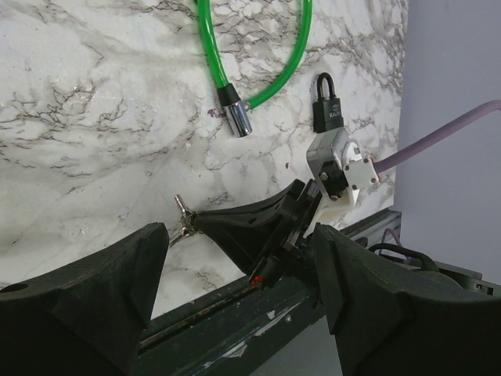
Q1. To keep the padlock at pixel (329, 112) in view, which half of the photo should you cover, the right or left?
A1. Left.

Q2. If you sort the padlock at pixel (329, 112) and the key at pixel (185, 222) by x ascending, which is at index 0, the key at pixel (185, 222) or the padlock at pixel (329, 112)?
A2. The key.

Q3. A caption banner slides in from one edge of the photo. From which edge, top or bottom, must it come to cover the key at pixel (185, 222) before the padlock at pixel (329, 112)?
A3. Bottom.

